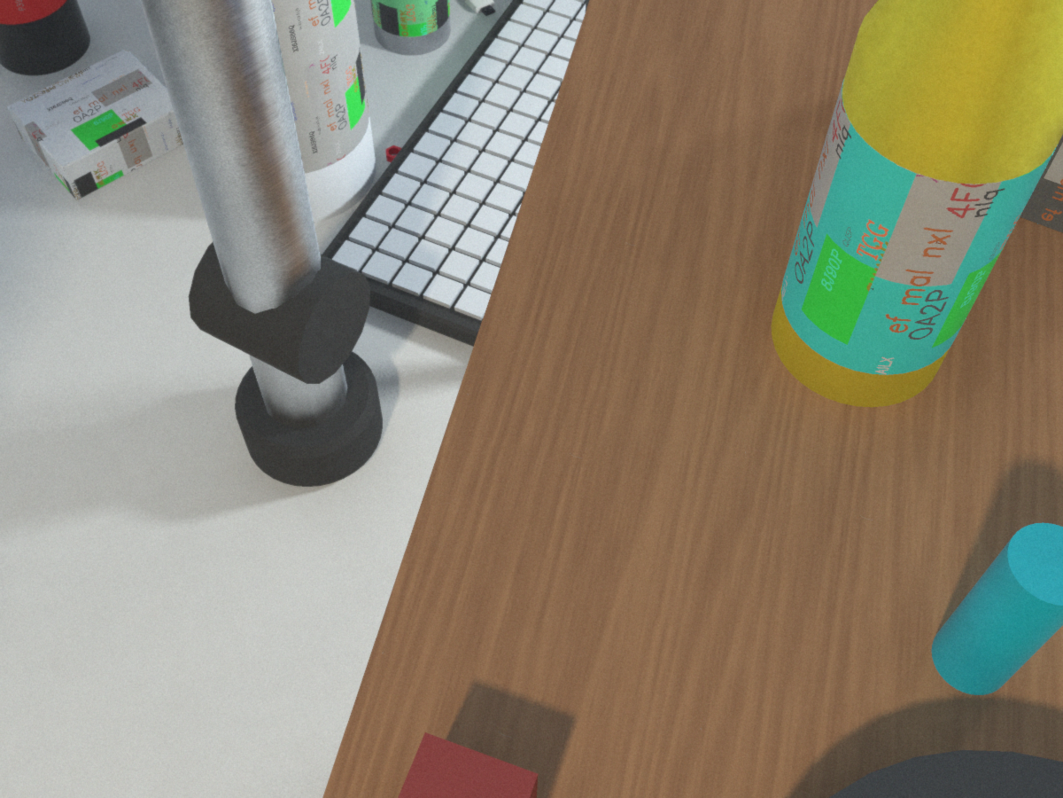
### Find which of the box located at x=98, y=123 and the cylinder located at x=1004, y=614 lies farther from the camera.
The box.

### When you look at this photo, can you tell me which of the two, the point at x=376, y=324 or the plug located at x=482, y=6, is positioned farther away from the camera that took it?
The plug located at x=482, y=6.

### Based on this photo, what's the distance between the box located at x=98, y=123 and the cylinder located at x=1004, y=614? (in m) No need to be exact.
Roughly 0.60 m.

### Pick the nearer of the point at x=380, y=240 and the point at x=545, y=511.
The point at x=545, y=511.

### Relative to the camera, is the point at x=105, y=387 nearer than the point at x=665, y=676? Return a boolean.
False

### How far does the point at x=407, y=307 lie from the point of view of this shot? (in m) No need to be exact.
Roughly 0.63 m.

